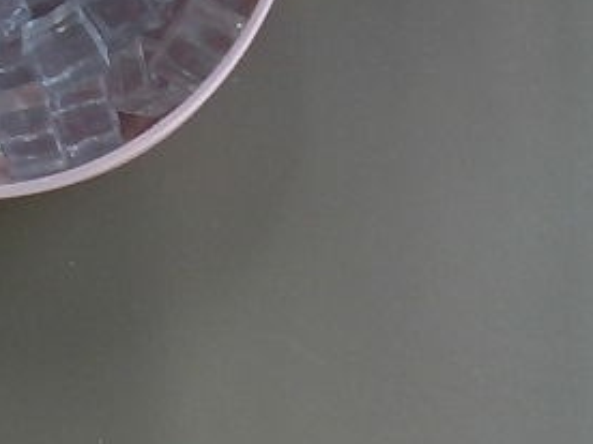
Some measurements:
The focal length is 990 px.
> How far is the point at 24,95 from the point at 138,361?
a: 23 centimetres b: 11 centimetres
b: 11 centimetres
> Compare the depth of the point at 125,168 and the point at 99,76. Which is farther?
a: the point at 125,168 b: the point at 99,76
a: the point at 125,168
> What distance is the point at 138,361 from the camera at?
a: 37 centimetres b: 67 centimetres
a: 37 centimetres
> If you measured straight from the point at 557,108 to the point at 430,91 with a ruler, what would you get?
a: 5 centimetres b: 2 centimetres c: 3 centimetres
a: 5 centimetres
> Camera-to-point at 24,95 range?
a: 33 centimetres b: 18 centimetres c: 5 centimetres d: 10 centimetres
a: 33 centimetres
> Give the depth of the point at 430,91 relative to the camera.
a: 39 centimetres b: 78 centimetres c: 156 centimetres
a: 39 centimetres
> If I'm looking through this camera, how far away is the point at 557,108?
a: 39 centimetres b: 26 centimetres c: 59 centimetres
a: 39 centimetres
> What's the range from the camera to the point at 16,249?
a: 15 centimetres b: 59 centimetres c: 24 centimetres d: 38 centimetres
d: 38 centimetres
